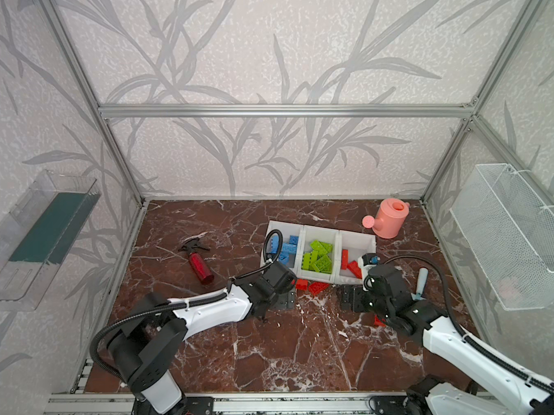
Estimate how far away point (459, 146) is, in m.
1.045
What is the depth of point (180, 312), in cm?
49.7
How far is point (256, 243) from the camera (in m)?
1.093
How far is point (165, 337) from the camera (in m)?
0.493
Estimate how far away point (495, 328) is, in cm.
90.9
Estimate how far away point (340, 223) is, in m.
1.152
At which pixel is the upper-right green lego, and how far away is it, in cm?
(316, 245), 105.8 cm
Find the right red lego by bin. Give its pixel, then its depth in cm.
(315, 288), 95.3 cm
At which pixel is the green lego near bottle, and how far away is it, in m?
(306, 257), 1.017 m
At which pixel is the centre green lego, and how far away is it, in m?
(324, 264), 0.982 m
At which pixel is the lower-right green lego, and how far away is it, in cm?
(314, 266), 96.8 cm
